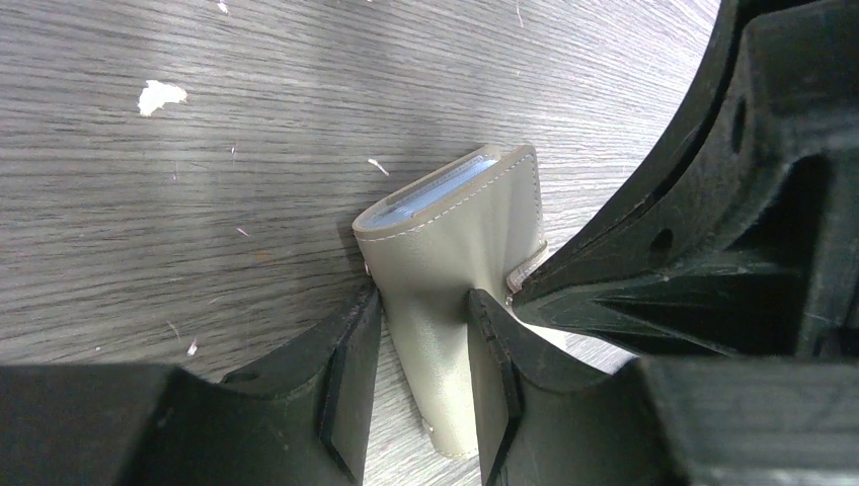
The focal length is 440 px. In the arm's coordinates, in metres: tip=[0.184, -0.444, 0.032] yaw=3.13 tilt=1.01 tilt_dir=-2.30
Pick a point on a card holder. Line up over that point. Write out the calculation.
Card holder: pixel (456, 263)
Where the gripper would land: (422, 298)
Offset right in the picture ≈ 0.004 m
Offset up in the picture ≈ 0.013 m
Picture right, in the arm's axes = (cos(yaw), sin(yaw)) = (cos(3.13), sin(3.13)) = (-1.000, 0.012)
Picture up, in the arm's axes = (-sin(yaw), cos(yaw)) = (-0.012, -1.000)
Move = offset right · picture right + offset up · picture up = 0.004 · (-1.000, 0.012) + 0.013 · (-0.012, -1.000) = (-0.004, -0.013) m
Goal = tip + move = (0.184, -0.444) + (-0.004, -0.013) = (0.180, -0.457) m
Length of the move = √((-0.004)² + (-0.013)²) = 0.014 m
Lined up before moving (within 0.02 m)? 0.014 < 0.02, so yes
